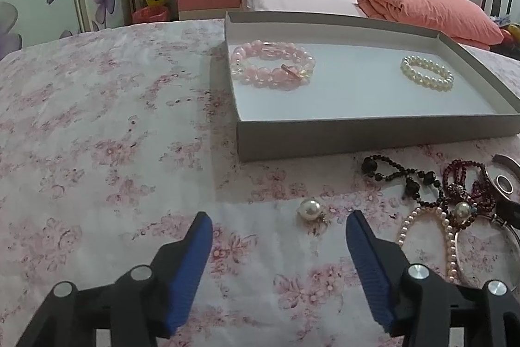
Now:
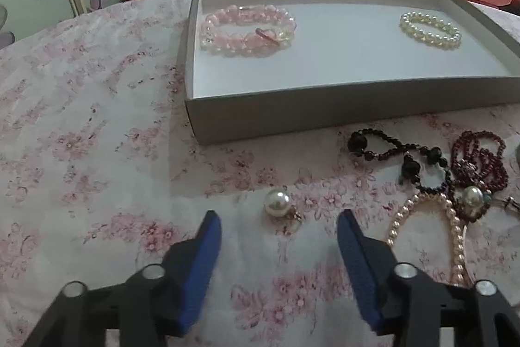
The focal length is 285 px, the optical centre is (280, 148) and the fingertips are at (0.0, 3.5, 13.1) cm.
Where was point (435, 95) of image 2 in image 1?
[430, 130]
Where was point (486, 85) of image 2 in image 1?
[474, 121]
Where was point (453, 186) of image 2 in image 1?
[446, 201]
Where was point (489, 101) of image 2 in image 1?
[475, 135]
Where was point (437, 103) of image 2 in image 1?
[431, 137]
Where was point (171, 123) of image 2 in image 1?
[211, 141]
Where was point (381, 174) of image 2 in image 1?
[387, 191]
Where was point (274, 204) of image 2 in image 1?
[308, 210]
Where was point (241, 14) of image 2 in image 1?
[265, 48]
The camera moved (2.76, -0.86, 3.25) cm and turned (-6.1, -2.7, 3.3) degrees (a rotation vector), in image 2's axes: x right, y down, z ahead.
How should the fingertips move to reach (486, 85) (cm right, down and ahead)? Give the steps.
Match in image 1: (474, 121)
Lens distortion: too large to triangulate
Estimated depth: about 16.3 cm
Right of the camera: about 15.0 cm
Down from the camera: about -4.6 cm
Offset = (right, down, depth) - fingertips = (15.0, -4.6, 16.3) - (0.0, 3.5, 13.1) = (15.0, -8.1, 3.2) cm
Would closing now pinch that exact spot? no
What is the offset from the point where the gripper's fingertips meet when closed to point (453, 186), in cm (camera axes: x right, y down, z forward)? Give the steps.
Match in image 1: (446, 201)
Lens distortion: too large to triangulate
Estimated depth: about 13.9 cm
Right of the camera: about 9.8 cm
Down from the camera: about 2.1 cm
Offset = (right, down, depth) - fingertips = (9.8, 2.1, 13.9) - (0.0, 3.5, 13.1) = (9.8, -1.4, 0.8) cm
Would closing now pinch that exact spot? no
